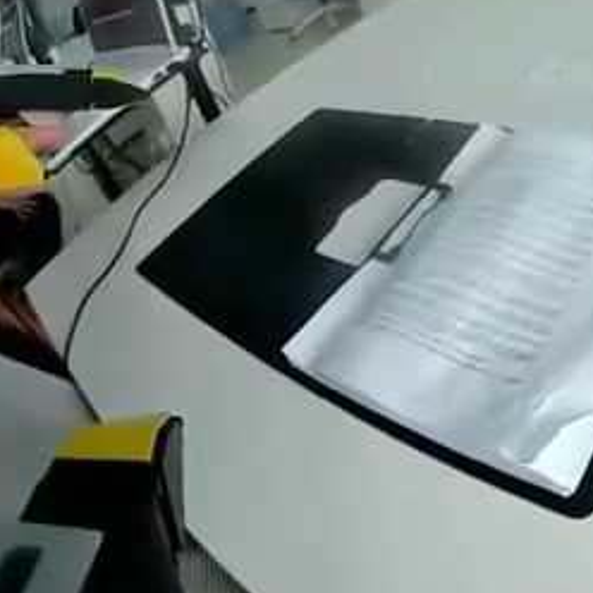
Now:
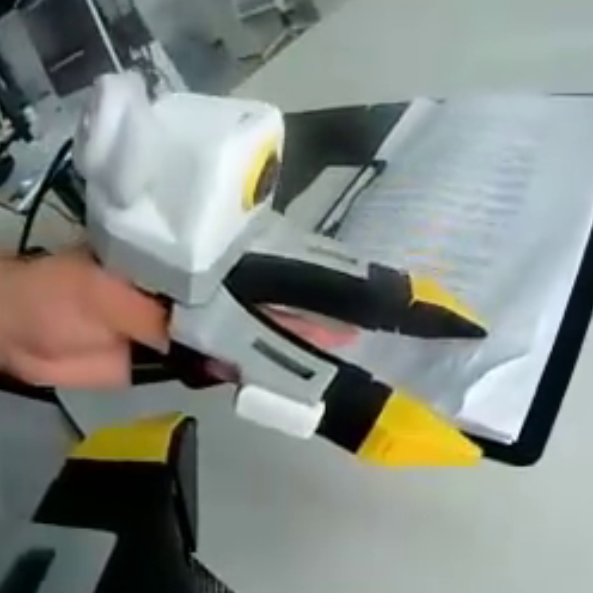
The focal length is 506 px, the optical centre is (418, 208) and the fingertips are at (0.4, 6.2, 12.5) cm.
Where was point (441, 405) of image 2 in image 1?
[507, 450]
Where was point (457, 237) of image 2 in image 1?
[527, 283]
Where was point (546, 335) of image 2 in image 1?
out of view
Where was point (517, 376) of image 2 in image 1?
[581, 433]
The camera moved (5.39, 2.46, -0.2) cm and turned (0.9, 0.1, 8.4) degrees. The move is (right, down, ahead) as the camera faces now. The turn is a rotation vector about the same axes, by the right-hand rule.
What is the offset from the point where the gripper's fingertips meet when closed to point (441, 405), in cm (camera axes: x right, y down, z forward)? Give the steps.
Match in image 1: (507, 450)
Lens distortion: too large to triangulate
Depth ≈ 23.9 cm
Right of the camera ≈ 1.1 cm
Down from the camera ≈ 9.8 cm
Offset = (right, down, depth) - fingertips = (1.1, 9.8, 23.9) - (0.4, 6.2, 12.5) = (0.7, 3.6, 11.4) cm
If I closed now, would that point be between the fingertips? no
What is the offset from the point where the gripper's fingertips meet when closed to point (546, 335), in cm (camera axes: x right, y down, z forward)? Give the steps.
Match in image 1: out of view, so can't triangulate
Depth ≈ 25.7 cm
Right of the camera ≈ 6.8 cm
Down from the camera ≈ 6.8 cm
Offset = (right, down, depth) - fingertips = (6.8, 6.8, 25.7) - (0.4, 6.2, 12.5) = (6.4, 0.6, 13.2) cm
If I closed now, would that point be between the fingertips? no
